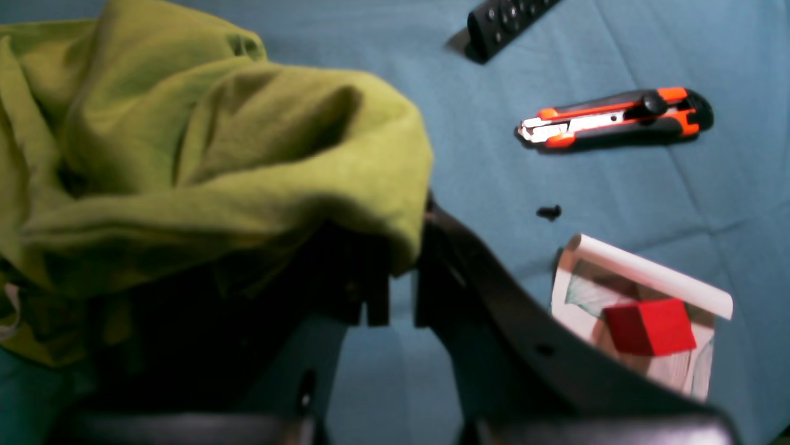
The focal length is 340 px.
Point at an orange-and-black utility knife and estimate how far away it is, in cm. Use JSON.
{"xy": [618, 117], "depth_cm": 25.5}
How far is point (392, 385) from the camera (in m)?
0.201
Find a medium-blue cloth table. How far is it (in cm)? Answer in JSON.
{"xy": [494, 186], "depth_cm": 24.8}
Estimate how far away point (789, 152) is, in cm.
28.2
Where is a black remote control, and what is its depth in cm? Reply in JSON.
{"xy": [502, 21], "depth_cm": 26.7}
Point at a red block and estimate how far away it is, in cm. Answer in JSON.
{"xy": [648, 324], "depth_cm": 19.7}
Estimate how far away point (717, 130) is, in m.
0.280
